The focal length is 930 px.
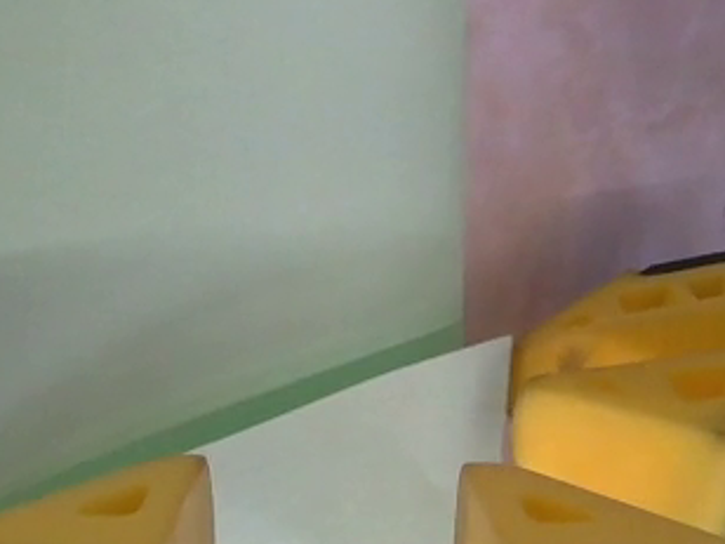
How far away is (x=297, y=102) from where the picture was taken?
136 mm

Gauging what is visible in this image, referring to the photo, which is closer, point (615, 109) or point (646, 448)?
point (646, 448)

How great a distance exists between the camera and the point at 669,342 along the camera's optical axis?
0.168 metres

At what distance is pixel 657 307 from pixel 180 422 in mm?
90

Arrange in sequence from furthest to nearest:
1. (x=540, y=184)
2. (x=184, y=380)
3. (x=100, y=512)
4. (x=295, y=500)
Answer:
(x=540, y=184) → (x=295, y=500) → (x=184, y=380) → (x=100, y=512)

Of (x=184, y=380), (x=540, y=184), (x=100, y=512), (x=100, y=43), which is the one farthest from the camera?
(x=540, y=184)

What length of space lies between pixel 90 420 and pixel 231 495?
0.031 meters

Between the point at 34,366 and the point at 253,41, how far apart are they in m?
0.052

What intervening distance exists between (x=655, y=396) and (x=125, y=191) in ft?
0.272

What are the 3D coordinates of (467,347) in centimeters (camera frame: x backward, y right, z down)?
(-18.1, 2.0, 1.4)

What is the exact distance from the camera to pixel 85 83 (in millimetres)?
112

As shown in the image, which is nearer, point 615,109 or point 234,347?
point 234,347

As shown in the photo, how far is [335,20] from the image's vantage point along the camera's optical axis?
0.447ft

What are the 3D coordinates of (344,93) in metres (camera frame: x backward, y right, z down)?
(-0.141, -0.003, -0.028)

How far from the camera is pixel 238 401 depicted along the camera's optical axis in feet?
0.471

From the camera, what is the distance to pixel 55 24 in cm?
10.7

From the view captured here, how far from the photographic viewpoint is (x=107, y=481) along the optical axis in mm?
86

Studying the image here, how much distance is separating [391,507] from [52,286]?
85 mm

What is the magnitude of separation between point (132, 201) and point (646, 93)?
127 mm

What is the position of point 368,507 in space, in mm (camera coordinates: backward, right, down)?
(-172, 1, 42)

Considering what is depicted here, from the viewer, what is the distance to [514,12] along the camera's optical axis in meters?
0.165

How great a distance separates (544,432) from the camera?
0.497 ft

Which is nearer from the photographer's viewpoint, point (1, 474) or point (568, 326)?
point (1, 474)
